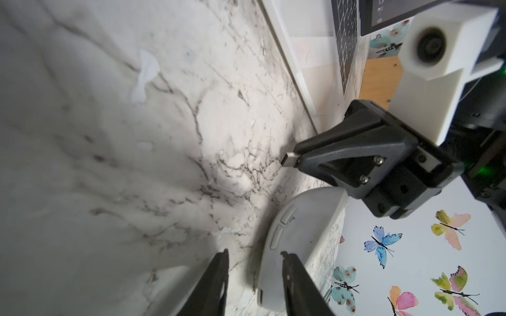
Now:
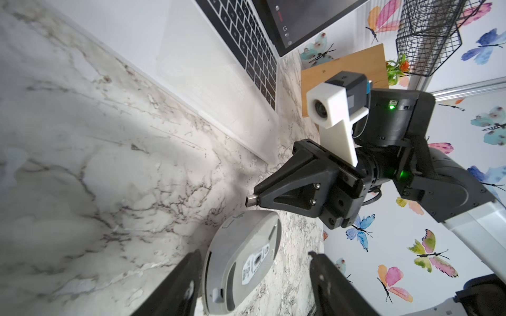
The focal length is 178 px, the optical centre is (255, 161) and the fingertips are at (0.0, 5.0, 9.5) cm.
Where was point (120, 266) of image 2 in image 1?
[207, 224]
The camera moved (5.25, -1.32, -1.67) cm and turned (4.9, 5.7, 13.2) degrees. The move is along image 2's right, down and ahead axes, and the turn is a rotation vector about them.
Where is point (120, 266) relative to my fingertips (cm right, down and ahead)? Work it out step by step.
Match in image 1: (207, 224)
Lens distortion: small
With the camera's turn undone = (207, 224) rotated by (-4.9, -5.7, -13.2) degrees = (204, 256)
Shift in x = 204 − 120 = 84 px
Pixels from centre = 204 − 255 = -51 px
Depth = (focal length × move right − pixels from centre × move ahead) / shift = (178 × 5.25 − (-51) × (-1.67)) / 84 = (934.5 − 85.17) / 84 = 849.33 / 84 = 10.1 cm
Right of the camera ≈ -7.7 cm
Down from the camera ≈ 5.6 cm
From the fingertips = (right, down, depth) − fingertips = (-7.7, 5.6, 10.1) − (0.0, 5.0, 9.5) = (-7.7, 0.6, 0.6) cm
Between the fingers? no
